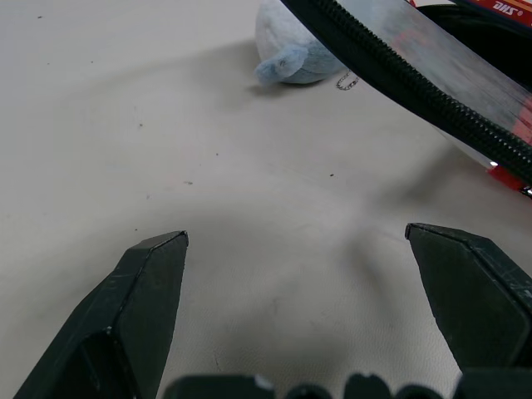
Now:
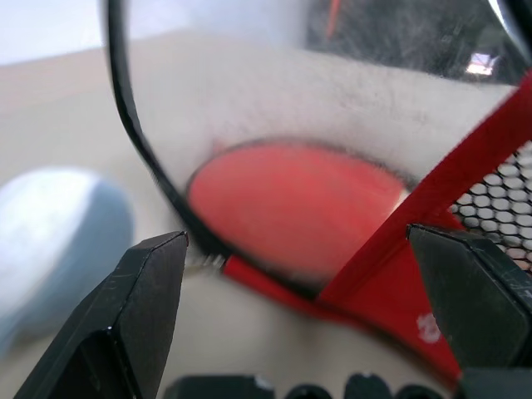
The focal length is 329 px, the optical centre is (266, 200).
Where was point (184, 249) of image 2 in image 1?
on the gripper
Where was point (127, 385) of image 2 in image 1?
on the gripper
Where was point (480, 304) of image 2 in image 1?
on the gripper
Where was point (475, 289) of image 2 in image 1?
on the gripper
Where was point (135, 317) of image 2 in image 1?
on the gripper
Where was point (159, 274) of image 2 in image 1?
on the gripper
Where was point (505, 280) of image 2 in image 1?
on the gripper
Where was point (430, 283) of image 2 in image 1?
on the gripper
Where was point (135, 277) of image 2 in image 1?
on the gripper
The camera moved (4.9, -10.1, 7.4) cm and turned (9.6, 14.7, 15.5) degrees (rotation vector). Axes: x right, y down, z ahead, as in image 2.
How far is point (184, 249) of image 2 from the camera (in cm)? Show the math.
In image 1: it moves with the camera, so can't triangulate
Estimated depth: about 10.4 cm
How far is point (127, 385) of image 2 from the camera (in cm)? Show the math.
In image 1: it moves with the camera, so can't triangulate
Estimated depth: about 6.3 cm
